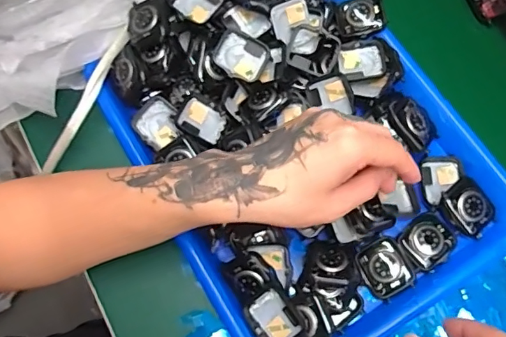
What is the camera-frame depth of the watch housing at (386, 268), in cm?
37.3
